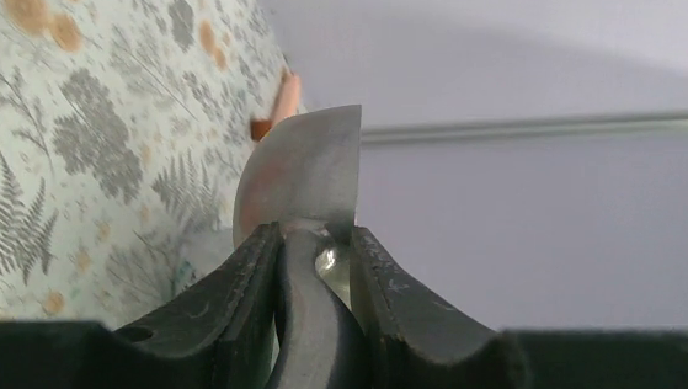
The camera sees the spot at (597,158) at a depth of 105 centimetres.
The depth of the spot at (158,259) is 53 centimetres.
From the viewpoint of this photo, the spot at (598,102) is 102 centimetres away.
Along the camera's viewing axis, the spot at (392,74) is 99 centimetres out.
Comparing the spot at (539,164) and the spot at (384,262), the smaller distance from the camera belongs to the spot at (384,262).
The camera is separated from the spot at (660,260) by 94 centimetres.
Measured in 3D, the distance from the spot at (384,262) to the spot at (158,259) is 47 centimetres.
